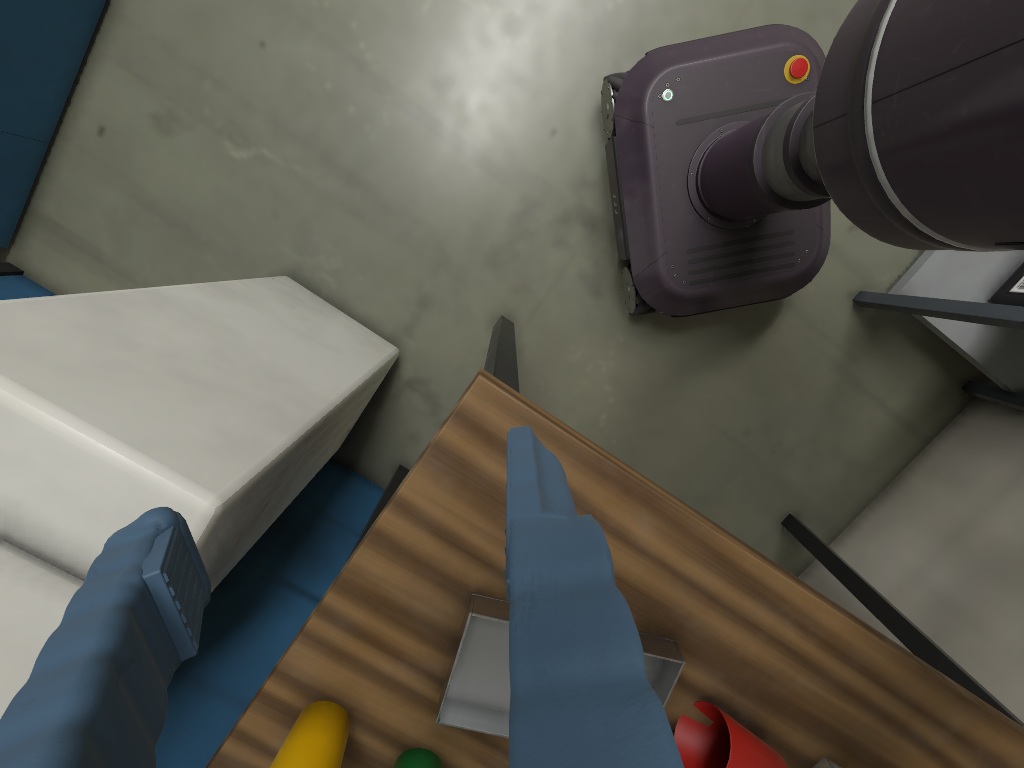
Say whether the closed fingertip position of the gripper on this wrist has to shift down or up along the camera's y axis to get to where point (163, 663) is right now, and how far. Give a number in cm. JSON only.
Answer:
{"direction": "down", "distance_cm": 4.3}

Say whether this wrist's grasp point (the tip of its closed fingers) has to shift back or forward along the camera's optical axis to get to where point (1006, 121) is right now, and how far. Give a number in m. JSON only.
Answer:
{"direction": "forward", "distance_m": 0.114}

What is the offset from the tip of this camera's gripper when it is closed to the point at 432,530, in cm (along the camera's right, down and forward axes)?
(-7.8, 10.8, 26.7)

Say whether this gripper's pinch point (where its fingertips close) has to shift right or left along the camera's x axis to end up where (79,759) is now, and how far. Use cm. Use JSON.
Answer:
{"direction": "left", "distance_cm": 7.5}

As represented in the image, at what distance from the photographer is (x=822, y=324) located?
121.2cm

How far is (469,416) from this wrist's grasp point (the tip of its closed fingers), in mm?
240

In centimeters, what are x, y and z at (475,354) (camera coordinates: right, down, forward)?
(-9.5, -7.7, 122.7)

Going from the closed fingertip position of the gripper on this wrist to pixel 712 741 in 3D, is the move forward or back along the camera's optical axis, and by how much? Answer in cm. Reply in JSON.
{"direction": "forward", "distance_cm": 33.4}

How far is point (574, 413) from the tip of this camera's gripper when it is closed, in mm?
1094

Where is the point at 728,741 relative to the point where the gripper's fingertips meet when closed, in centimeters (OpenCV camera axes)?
(24.2, 36.6, 33.7)

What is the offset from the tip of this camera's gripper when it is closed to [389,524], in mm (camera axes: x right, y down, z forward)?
(-119, 101, 265)

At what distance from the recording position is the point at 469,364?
123.4 centimetres

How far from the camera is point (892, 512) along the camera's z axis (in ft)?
4.196

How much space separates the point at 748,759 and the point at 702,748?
0.220 ft

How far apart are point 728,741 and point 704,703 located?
0.226ft

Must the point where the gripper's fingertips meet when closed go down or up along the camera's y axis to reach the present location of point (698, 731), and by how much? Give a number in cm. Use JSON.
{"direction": "down", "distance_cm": 35.0}

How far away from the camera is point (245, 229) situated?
1143 mm

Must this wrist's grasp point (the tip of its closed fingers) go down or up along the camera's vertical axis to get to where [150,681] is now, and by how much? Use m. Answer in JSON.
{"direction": "down", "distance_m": 0.040}

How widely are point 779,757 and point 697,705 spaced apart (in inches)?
3.66

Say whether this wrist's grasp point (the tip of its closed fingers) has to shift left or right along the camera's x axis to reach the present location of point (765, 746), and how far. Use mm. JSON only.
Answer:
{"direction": "right", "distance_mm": 265}
